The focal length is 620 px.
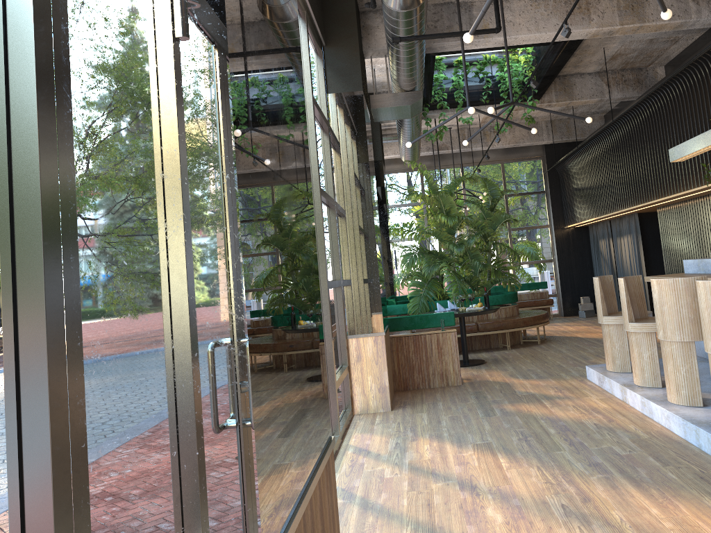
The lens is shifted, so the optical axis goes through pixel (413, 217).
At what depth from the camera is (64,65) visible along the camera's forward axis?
1.34 metres

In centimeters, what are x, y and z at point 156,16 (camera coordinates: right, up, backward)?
(-57, 44, -135)

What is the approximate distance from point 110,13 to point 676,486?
11.9 ft

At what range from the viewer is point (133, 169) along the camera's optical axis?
4.34 feet

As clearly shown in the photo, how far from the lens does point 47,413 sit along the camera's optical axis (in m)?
1.21

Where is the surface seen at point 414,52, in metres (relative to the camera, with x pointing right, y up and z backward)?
(0.00, 1.64, -6.13)

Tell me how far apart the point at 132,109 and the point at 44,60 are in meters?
0.20

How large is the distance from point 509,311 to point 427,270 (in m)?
1.53

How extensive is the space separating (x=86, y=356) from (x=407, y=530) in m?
2.48

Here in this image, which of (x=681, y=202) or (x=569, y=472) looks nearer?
(x=569, y=472)

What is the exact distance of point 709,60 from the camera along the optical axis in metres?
7.00

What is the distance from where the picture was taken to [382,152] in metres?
10.9

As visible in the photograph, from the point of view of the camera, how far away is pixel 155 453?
1.27 meters

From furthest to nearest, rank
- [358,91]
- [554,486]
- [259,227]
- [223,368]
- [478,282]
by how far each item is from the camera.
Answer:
1. [478,282]
2. [358,91]
3. [554,486]
4. [259,227]
5. [223,368]

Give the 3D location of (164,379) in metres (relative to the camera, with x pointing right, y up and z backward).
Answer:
(-0.52, -0.34, -1.28)

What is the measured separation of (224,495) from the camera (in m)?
1.26

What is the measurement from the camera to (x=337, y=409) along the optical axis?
5.12 metres

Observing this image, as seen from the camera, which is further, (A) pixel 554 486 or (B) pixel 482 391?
(B) pixel 482 391

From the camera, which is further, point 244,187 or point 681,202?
point 681,202

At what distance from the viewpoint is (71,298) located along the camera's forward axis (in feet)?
4.26

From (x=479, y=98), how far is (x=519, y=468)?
707 centimetres

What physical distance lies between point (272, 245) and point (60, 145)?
529mm

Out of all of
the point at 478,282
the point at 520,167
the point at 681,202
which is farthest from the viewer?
the point at 520,167
